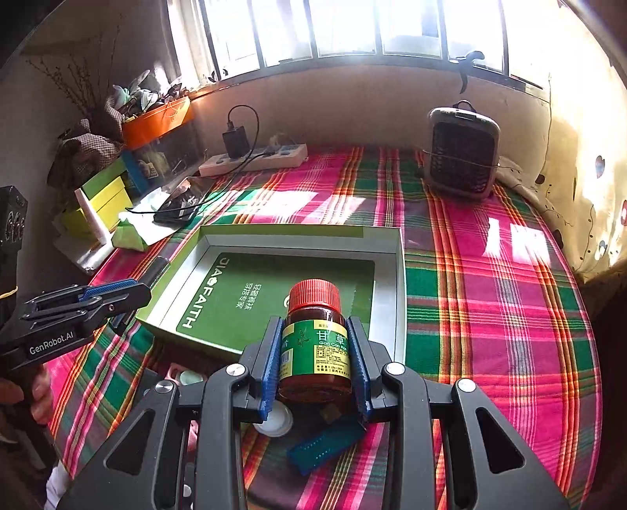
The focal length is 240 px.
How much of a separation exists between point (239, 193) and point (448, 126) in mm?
363

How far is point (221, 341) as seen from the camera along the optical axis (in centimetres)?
20.4

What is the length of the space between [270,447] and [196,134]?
774mm

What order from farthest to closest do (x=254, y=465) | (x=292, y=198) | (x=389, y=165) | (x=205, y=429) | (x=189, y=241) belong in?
(x=389, y=165)
(x=292, y=198)
(x=189, y=241)
(x=254, y=465)
(x=205, y=429)

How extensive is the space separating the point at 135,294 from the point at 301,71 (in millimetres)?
540

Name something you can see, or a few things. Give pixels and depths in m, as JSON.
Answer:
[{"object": "red-capped bottle", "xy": [316, 337], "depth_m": 0.096}]

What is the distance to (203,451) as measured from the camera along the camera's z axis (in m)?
0.04

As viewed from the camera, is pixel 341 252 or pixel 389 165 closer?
pixel 341 252

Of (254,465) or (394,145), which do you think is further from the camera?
(394,145)

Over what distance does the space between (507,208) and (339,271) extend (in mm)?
306

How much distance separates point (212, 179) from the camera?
46.7 cm

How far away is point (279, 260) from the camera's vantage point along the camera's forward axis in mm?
268

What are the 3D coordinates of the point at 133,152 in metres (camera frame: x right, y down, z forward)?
(-0.499, -0.307, 0.481)

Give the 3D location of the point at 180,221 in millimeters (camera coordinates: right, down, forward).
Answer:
(-219, -69, 354)

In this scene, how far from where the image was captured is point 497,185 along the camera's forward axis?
13.33 inches

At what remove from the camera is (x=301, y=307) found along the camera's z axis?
0.11 m

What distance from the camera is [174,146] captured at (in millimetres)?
541

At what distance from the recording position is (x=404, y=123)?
0.43m
